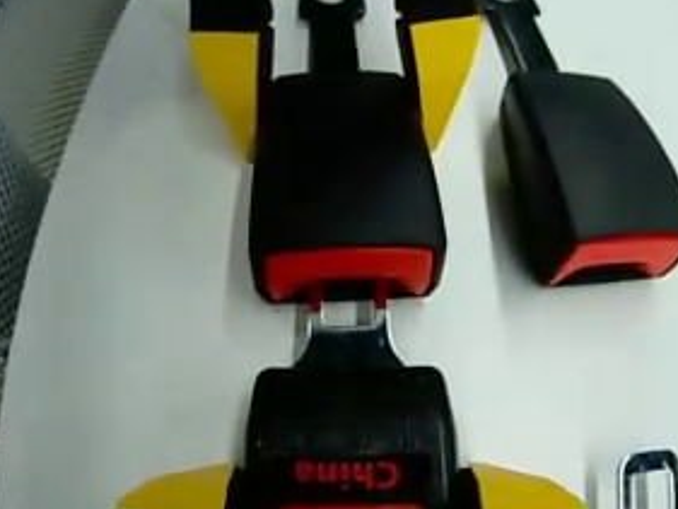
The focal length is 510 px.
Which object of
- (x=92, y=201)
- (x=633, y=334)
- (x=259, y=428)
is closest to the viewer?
(x=259, y=428)

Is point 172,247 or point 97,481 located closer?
point 97,481

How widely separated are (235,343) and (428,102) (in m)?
0.096

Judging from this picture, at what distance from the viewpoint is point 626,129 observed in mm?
147

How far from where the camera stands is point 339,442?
0.110 meters

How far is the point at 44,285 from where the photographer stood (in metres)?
0.155

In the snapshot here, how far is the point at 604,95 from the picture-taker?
157 millimetres

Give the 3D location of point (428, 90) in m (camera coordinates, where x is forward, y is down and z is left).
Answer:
(0.155, -0.052, -0.029)

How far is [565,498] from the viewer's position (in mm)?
87

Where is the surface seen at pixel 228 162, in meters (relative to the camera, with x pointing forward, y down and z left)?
(0.176, -0.032, 0.039)

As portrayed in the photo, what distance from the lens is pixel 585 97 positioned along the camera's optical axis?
15.6 centimetres

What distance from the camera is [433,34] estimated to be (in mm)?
146

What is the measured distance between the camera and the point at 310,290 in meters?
0.142

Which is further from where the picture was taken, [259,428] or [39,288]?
[39,288]

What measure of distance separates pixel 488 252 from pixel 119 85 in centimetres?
16.1

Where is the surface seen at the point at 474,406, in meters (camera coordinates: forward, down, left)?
(0.140, 0.044, -0.039)

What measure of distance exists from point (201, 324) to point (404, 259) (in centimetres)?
6.4

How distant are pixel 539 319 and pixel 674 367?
0.176 feet

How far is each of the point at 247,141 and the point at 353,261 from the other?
6.1 cm

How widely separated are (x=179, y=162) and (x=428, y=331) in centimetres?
10.4

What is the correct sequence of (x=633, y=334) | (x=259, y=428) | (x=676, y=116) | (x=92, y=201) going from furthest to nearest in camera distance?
(x=676, y=116) > (x=92, y=201) > (x=633, y=334) > (x=259, y=428)

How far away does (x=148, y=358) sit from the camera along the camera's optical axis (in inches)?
5.74
